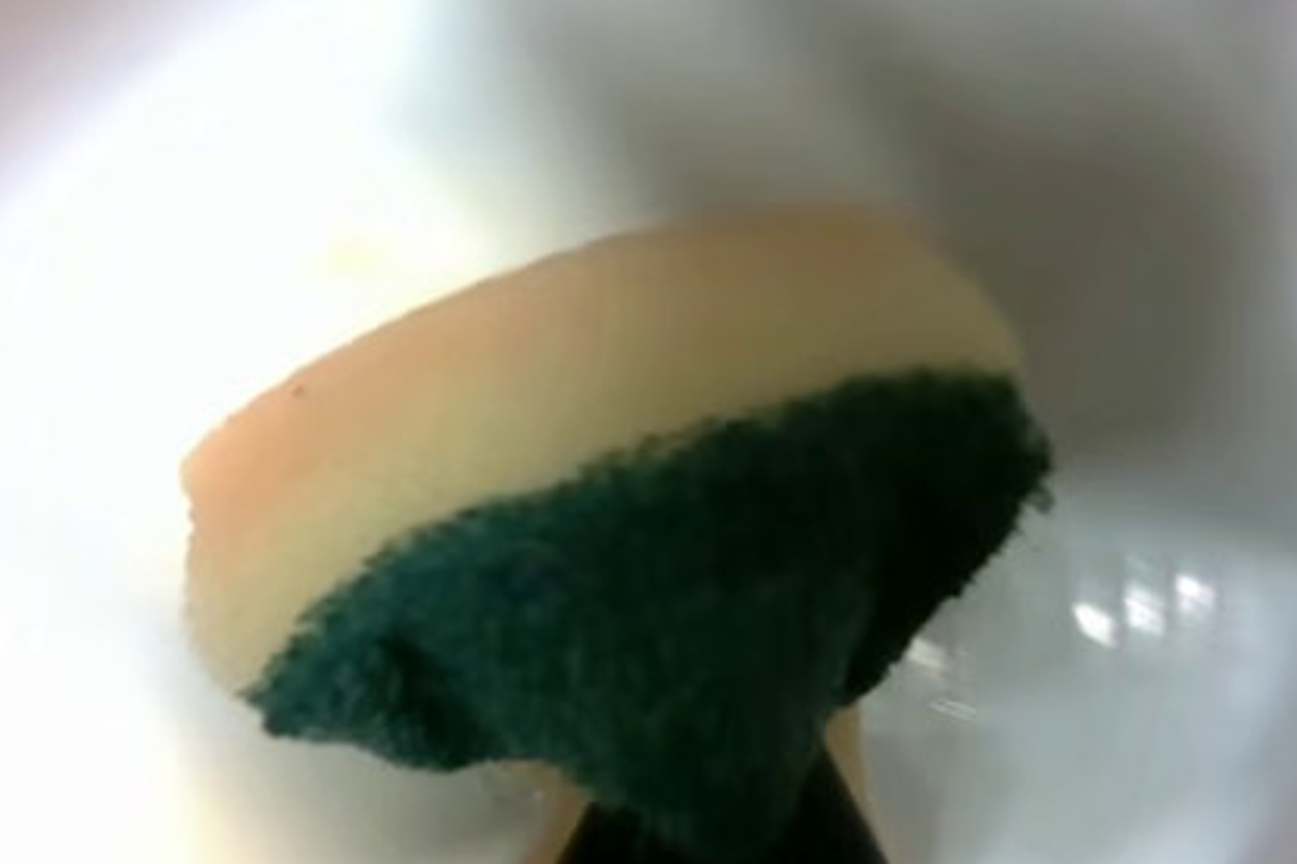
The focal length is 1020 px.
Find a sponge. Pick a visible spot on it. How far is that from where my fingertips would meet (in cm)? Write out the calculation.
Where the fingertips would meet: pixel (717, 775), depth ≈ 9.5 cm
Sponge: pixel (597, 519), depth ≈ 7.6 cm
Forward = object depth − fingertip depth = 7.6 − 9.5 = -1.9 cm
Right of the fingertips ≈ -0.9 cm
Down from the fingertips ≈ -2.6 cm
Distance = √(forward² + right² + down²) = √((-1.9)² + (-0.9)² + (-2.6)²) = 3.3 cm
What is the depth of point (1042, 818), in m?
0.109
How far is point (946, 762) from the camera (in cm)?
10.6
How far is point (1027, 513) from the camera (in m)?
0.101
